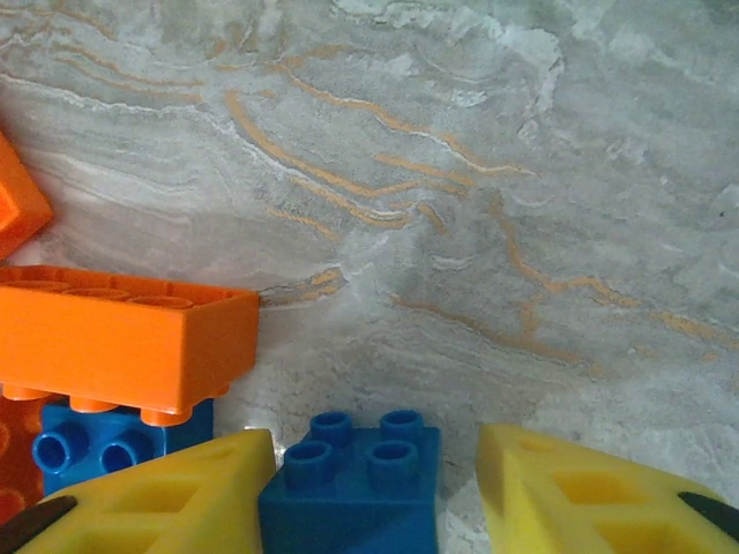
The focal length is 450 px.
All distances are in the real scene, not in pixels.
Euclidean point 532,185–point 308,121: 2.1 inches.
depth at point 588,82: 3.7 inches.
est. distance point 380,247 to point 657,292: 2.3 inches.
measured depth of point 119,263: 4.5 inches.
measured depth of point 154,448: 3.7 inches.
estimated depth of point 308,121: 4.1 inches.
